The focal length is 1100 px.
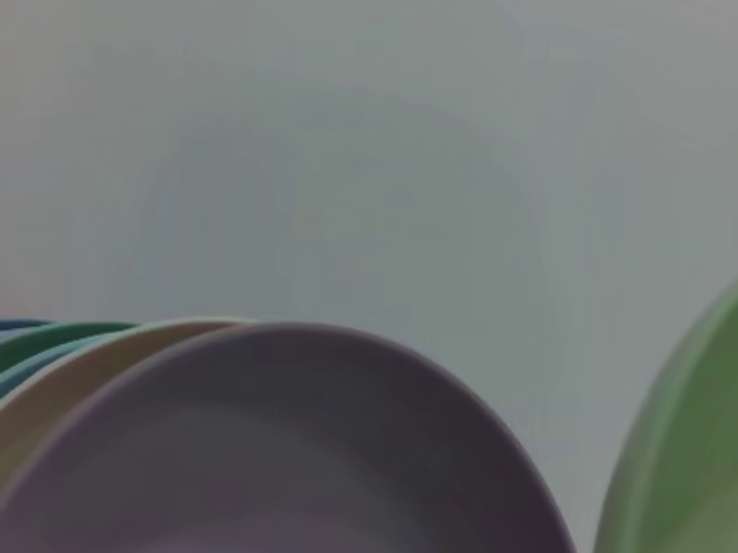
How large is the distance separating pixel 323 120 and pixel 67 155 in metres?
0.118

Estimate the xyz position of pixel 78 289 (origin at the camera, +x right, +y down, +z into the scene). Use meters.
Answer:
(-0.117, 0.005, 0.441)

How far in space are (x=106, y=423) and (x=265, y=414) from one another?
0.046 meters

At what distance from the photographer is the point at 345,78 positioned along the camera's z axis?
0.504m

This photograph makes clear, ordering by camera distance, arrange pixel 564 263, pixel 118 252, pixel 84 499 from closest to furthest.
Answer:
1. pixel 84 499
2. pixel 118 252
3. pixel 564 263

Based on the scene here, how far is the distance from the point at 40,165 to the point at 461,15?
21.8 cm

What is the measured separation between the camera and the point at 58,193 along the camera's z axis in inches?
17.31

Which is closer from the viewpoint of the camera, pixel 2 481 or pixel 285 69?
pixel 2 481

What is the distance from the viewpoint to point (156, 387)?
0.254 m

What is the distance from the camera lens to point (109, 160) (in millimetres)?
450

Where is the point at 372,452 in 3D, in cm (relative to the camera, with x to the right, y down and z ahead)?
(0.1, 4.8, 30.1)

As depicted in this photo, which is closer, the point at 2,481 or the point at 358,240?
the point at 2,481

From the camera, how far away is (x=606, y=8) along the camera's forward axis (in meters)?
0.578

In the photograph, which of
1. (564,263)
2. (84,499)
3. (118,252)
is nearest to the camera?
(84,499)

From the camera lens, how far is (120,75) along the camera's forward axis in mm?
454

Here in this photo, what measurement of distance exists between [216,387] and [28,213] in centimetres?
20.2

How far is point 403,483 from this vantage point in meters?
0.308

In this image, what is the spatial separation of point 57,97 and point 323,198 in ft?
0.413

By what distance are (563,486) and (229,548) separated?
0.989ft

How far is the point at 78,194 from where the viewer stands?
1.456 ft

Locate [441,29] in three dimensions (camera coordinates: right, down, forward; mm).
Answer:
(34, -118, 530)

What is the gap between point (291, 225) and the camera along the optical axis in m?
0.488

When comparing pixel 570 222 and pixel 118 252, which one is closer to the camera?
pixel 118 252
